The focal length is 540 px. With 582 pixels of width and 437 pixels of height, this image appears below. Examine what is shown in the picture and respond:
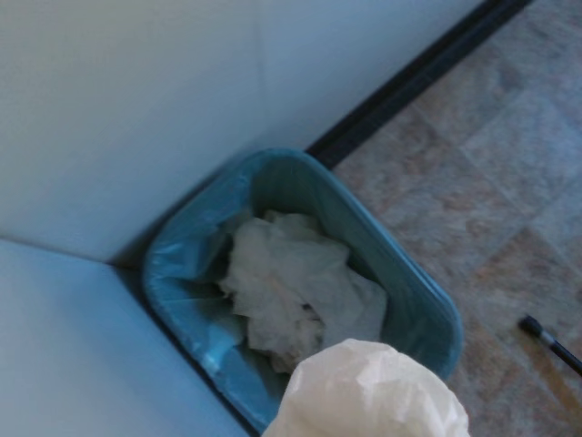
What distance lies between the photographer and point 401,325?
2.516ft

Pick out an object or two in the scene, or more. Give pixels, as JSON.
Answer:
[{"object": "tissue", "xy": [368, 394]}, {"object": "crumpled paper wad", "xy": [296, 291]}]
